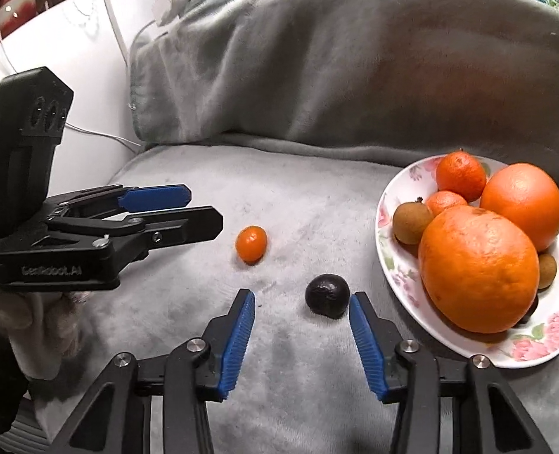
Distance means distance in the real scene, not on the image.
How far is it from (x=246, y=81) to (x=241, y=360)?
0.866 feet

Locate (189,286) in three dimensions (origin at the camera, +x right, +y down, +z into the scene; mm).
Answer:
(-72, 47, 191)

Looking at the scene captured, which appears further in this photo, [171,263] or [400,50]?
[171,263]

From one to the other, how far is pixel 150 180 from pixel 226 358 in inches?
13.18

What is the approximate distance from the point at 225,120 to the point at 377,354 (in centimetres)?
31.6

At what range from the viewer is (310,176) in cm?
24.6

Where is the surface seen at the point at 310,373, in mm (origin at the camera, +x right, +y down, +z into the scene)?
(16, 82, 125)

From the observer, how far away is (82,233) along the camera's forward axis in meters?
0.09

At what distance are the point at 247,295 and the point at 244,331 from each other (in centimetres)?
1.8

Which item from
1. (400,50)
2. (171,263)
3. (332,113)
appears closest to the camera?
(400,50)

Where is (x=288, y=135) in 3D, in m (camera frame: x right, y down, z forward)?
(0.010, -0.113, 0.299)

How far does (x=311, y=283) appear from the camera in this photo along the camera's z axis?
0.15 m

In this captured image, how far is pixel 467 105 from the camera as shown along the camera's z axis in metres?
0.15

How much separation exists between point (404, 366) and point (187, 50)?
357 mm

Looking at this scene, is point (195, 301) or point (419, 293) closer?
point (419, 293)

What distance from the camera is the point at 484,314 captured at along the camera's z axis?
76 millimetres

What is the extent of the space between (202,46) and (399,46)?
0.21m

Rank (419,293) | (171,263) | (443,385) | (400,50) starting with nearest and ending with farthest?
(443,385) < (419,293) < (400,50) < (171,263)

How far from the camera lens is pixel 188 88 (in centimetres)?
30.0

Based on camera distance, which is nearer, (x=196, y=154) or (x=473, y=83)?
(x=473, y=83)

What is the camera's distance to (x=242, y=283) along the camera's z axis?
18.1 centimetres

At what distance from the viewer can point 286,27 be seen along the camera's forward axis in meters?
0.19

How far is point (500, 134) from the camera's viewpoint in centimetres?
14.9
